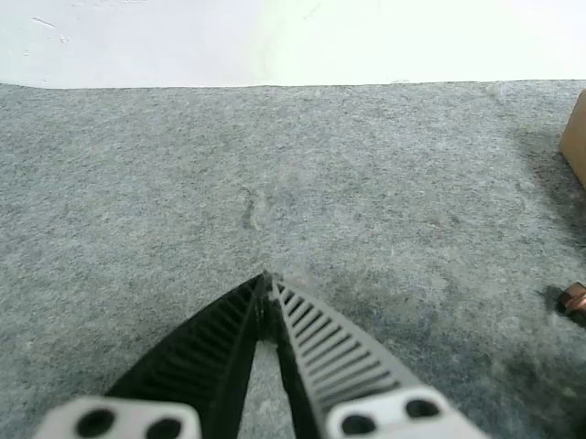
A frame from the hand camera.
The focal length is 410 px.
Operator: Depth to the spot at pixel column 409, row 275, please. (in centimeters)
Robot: It's about 25.3 cm away.
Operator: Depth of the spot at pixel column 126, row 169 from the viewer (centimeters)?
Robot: It's 36.6 cm away.
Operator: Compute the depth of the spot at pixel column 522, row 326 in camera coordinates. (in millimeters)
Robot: Estimated at 223 mm.
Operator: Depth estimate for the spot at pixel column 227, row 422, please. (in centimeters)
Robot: Close to 8.3 cm.
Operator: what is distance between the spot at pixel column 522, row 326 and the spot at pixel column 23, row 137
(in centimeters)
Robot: It comes to 46.8 cm.
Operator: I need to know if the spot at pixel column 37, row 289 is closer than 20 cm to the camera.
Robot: No.
